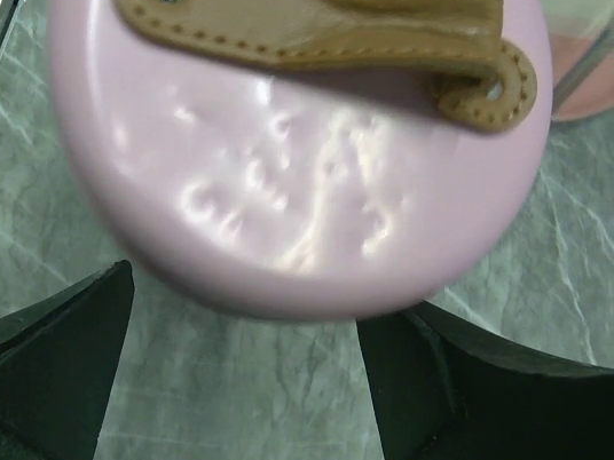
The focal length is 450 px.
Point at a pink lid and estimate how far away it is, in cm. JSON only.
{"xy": [276, 195], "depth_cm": 7.6}
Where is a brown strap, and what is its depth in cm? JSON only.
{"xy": [253, 9], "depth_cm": 7.5}
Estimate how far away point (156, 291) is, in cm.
23.4
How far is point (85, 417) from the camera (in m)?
0.111
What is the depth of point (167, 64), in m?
0.074
